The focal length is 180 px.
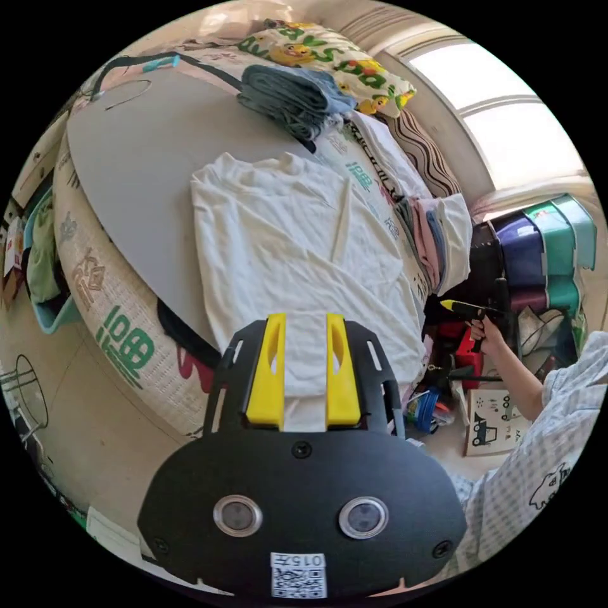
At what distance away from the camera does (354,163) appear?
0.460 meters

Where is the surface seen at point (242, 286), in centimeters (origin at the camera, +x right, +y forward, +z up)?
(-9.7, 25.9, 3.5)

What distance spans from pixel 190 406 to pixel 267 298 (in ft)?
0.689

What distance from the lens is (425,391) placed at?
993mm

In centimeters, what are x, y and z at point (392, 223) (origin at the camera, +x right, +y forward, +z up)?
(29.7, 52.5, 29.7)

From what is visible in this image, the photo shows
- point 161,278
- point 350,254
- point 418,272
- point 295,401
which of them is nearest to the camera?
point 161,278

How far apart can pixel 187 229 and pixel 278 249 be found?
0.156 m

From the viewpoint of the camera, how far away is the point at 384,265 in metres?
0.429

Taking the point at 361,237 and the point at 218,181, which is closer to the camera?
the point at 218,181

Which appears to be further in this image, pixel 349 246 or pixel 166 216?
pixel 349 246

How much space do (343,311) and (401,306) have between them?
0.228 metres

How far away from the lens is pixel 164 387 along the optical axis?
197mm

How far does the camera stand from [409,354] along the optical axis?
47.5 cm

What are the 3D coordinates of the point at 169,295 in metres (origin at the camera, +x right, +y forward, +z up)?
(-0.191, 0.204, 0.020)

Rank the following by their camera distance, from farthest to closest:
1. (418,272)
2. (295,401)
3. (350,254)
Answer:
(418,272) > (350,254) > (295,401)

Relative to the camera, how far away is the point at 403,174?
52.8 cm

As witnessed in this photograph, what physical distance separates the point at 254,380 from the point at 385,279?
16.93 inches

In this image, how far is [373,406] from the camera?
6.3cm

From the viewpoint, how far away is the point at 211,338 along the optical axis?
231 mm

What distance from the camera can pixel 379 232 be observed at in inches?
16.64

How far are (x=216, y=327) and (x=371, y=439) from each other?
0.789ft

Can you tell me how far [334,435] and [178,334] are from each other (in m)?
0.250

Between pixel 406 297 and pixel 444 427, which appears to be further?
pixel 444 427
